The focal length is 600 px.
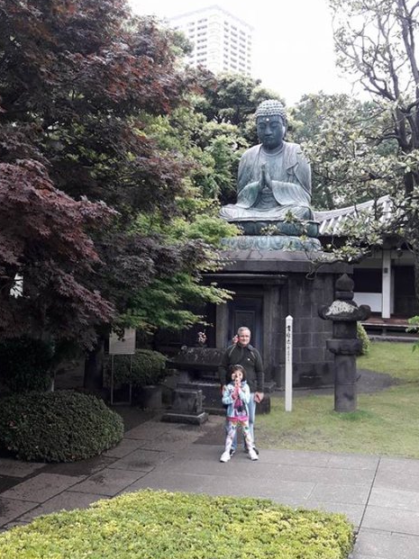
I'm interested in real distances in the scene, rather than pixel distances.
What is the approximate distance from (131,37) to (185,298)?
528 cm

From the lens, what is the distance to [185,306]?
13.5 metres

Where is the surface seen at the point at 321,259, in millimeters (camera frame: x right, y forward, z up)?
(2360, 12607, 421)

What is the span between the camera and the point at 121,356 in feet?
39.6

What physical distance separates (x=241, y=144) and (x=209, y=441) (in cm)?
1527

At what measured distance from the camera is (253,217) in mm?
13845

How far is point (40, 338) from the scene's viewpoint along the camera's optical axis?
9.68m

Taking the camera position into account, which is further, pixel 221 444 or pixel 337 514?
pixel 221 444

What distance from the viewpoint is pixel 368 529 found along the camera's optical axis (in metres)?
5.53

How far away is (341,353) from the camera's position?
1064 centimetres

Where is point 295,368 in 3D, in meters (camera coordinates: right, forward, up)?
(1.85, 12.94, -1.92)

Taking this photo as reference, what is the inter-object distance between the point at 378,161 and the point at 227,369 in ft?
20.4

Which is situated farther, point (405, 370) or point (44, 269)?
point (405, 370)

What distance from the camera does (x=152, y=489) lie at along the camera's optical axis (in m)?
6.60

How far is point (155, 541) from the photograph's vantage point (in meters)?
4.45

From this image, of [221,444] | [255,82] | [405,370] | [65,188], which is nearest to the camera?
[65,188]

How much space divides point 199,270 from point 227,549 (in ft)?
21.3

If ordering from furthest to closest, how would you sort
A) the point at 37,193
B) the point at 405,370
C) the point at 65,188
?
the point at 405,370
the point at 65,188
the point at 37,193

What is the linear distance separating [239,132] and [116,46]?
15320 millimetres

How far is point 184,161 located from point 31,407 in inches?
152

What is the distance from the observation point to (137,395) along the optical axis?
1153 cm

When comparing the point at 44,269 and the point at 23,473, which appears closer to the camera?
the point at 44,269

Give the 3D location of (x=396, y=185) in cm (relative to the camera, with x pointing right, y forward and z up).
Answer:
(397, 1267, 200)
